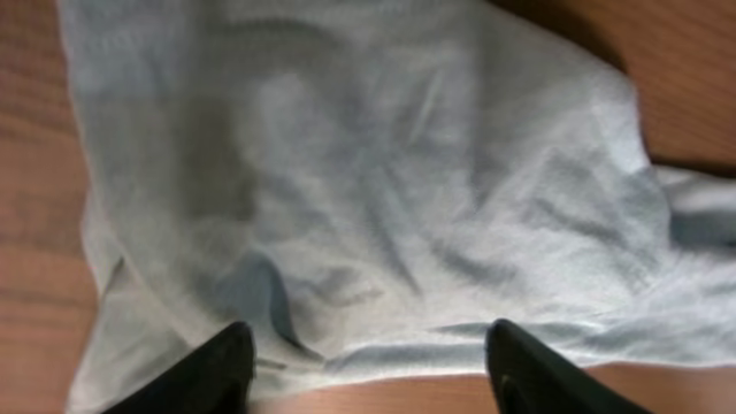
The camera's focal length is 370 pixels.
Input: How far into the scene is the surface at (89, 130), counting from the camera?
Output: about 11.3 cm
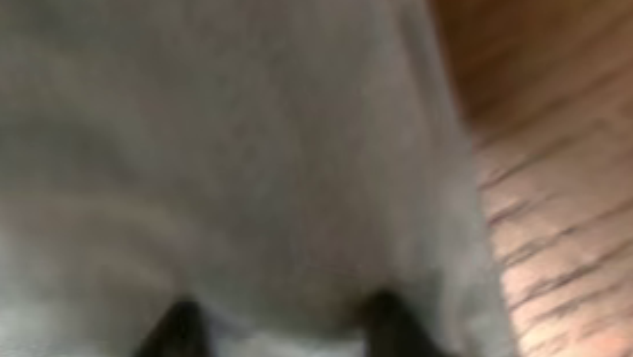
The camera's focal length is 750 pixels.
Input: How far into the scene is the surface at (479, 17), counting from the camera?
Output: about 8.2 cm
